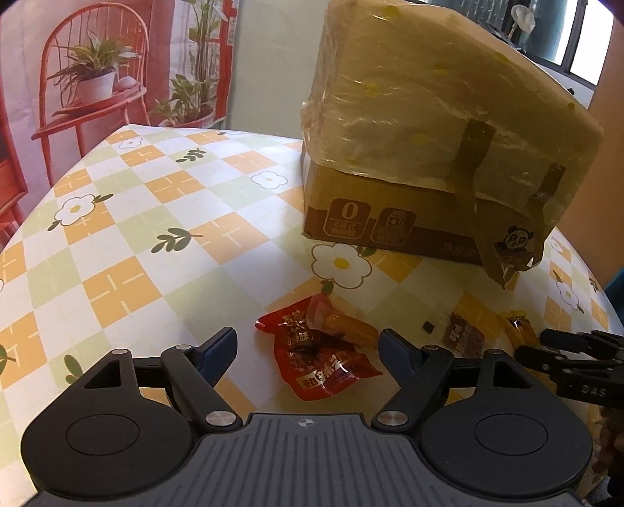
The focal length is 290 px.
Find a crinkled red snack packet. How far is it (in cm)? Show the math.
Pixel: (319, 365)
Endpoints: (284, 380), (331, 336)
Apparent size = √((331 - 284)² + (380 - 336)²) = 64 px
Physical size ≈ 4.3 cm
Depth = focal length · physical size / apparent size = 290 · 4.3 / 64 = 19.5 cm
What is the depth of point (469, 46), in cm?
13.4
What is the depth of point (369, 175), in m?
0.219
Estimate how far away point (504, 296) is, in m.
0.275
